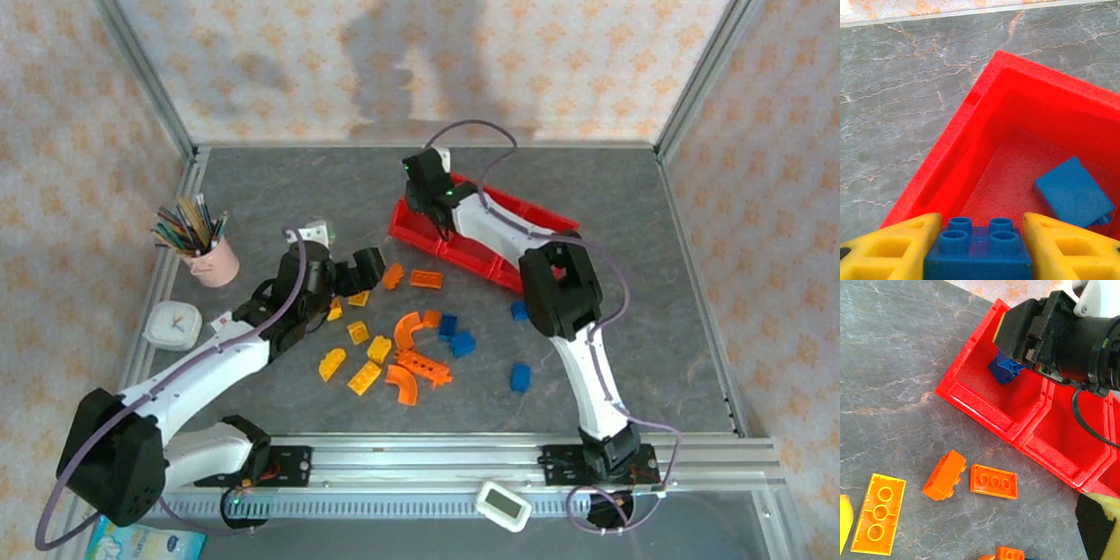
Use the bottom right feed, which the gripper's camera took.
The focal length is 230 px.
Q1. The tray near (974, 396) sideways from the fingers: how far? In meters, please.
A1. 0.014 meters to the right

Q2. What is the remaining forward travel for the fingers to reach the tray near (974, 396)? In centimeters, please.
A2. 20.0 centimeters

